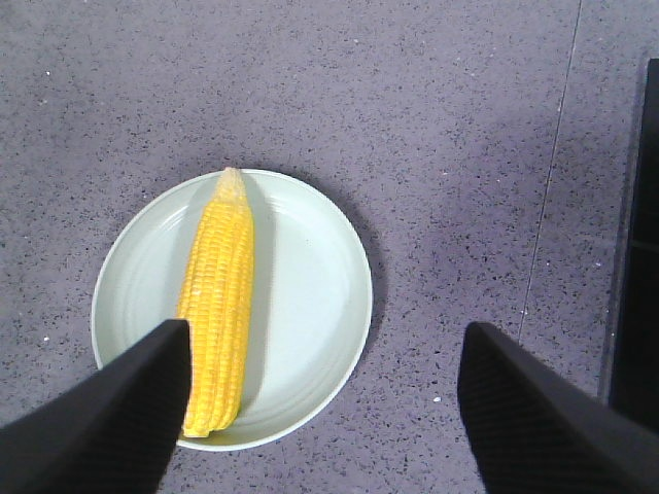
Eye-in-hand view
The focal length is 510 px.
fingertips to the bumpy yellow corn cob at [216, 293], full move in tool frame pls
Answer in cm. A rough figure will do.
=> It's 7 centimetres left, 9 centimetres down and 19 centimetres forward.
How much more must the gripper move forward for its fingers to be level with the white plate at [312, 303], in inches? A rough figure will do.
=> Estimated 9 inches.
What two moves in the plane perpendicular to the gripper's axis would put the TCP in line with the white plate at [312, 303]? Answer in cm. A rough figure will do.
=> In the gripper's own frame, pointing the fingers straight at the white plate at [312, 303] calls for a shift of 1 centimetre left and 11 centimetres down.
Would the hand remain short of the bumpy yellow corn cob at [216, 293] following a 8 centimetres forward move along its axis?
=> Yes
